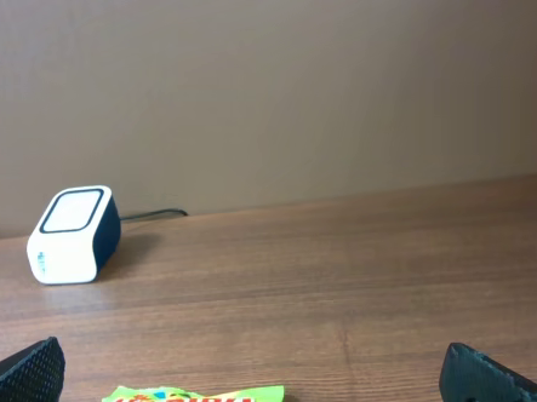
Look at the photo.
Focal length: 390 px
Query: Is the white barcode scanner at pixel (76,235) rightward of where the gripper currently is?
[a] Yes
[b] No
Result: b
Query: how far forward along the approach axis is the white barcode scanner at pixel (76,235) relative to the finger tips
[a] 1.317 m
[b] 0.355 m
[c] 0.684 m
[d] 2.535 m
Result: b
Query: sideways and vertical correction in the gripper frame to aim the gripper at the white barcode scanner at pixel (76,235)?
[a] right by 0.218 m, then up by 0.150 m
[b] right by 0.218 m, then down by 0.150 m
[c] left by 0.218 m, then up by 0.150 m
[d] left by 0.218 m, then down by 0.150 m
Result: d
